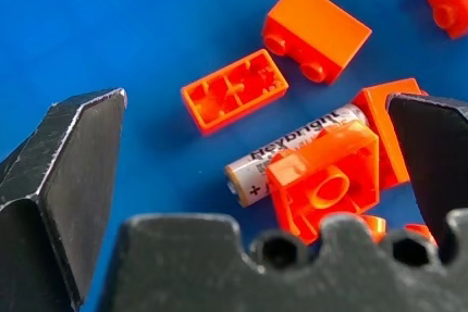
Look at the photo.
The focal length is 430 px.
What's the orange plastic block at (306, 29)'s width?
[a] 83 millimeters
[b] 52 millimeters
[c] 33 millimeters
[c]
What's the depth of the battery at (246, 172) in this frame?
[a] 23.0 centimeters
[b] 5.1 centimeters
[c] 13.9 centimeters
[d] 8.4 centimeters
[c]
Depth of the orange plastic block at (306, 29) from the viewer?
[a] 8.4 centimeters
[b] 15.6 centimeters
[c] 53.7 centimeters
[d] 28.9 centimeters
[b]
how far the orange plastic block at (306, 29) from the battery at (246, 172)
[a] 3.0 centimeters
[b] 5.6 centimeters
[b]
